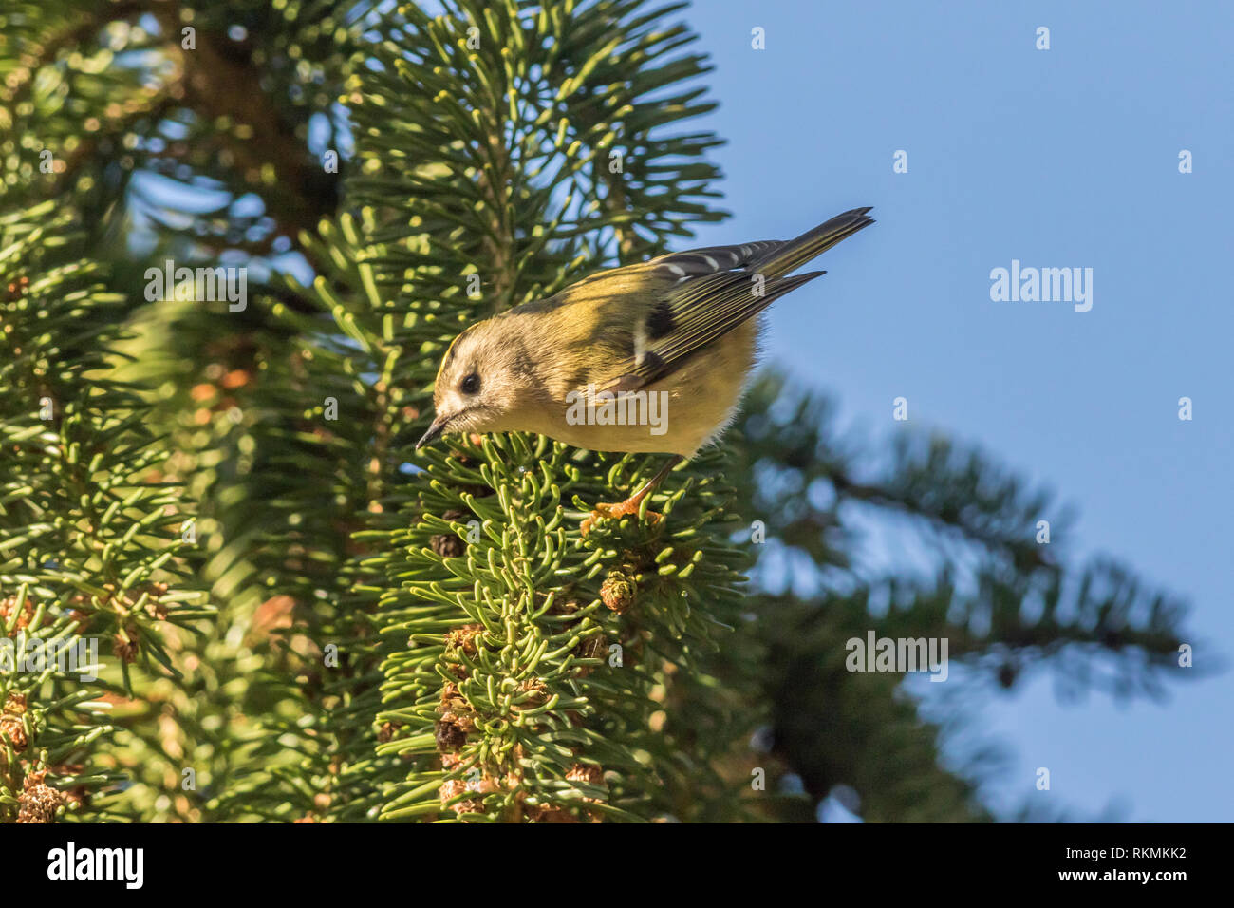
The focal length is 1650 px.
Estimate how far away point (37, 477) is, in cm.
24.5
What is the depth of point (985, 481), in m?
0.335
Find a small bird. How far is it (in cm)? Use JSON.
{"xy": [627, 352], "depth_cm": 29.2}
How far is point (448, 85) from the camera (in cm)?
25.5
